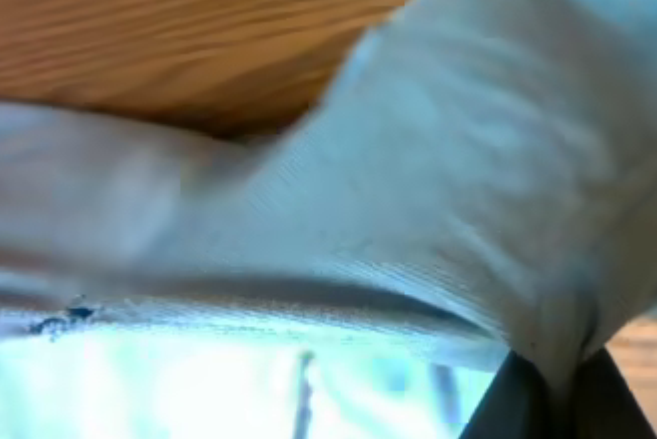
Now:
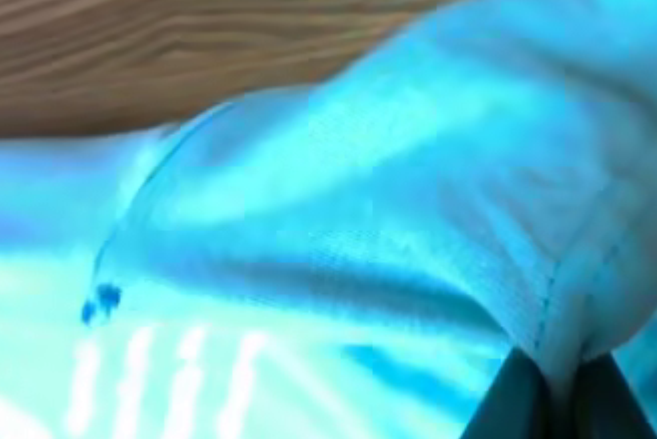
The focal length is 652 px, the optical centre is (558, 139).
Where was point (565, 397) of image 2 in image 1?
on the gripper
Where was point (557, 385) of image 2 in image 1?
on the gripper
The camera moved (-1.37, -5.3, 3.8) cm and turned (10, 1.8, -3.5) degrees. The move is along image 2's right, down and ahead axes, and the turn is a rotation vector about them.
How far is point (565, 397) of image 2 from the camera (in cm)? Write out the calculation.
In image 1: it moves with the camera, so can't triangulate
Depth by eye ≈ 7.8 cm
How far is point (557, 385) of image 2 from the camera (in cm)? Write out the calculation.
In image 1: it moves with the camera, so can't triangulate
Depth by eye ≈ 7.9 cm
